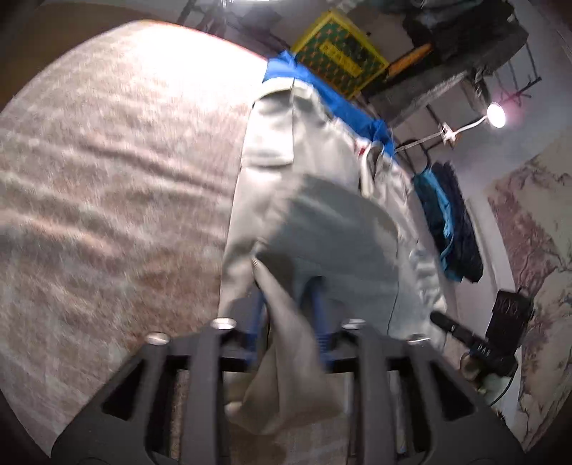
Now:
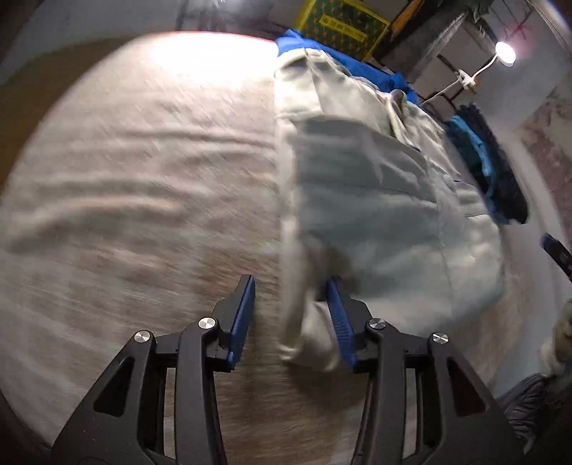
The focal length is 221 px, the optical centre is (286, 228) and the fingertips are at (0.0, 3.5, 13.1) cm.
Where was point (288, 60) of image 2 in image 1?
[271, 90]
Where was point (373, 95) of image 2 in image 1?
[350, 147]
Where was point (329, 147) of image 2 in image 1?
[292, 204]
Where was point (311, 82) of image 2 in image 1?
[289, 122]
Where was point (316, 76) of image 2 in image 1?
[296, 116]
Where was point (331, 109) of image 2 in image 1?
[303, 158]
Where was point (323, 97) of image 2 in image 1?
[297, 143]
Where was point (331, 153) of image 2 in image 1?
[292, 212]
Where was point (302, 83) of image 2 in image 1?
[279, 122]
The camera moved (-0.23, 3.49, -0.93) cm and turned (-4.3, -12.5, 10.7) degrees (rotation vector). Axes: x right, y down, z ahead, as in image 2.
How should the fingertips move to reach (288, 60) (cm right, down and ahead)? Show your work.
In image 1: (271, 90)
Lens distortion: too large to triangulate
Depth by eye ≈ 21.7 cm
Right of the camera ≈ 0.2 cm
Down from the camera ≈ -20.8 cm
Offset = (right, down, depth) - fingertips = (0.2, -20.8, 21.7) - (0.0, 3.5, 13.1) = (0.2, -24.3, 8.6) cm
Between the fingers? no
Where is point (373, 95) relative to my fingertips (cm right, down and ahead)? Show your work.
In image 1: (350, 147)
Lens distortion: too large to triangulate
Depth by eye ≈ 23.8 cm
Right of the camera ≈ 11.5 cm
Down from the camera ≈ -17.6 cm
Offset = (right, down, depth) - fingertips = (11.5, -17.6, 23.8) - (0.0, 3.5, 13.1) = (11.5, -21.1, 10.7) cm
Between the fingers? no
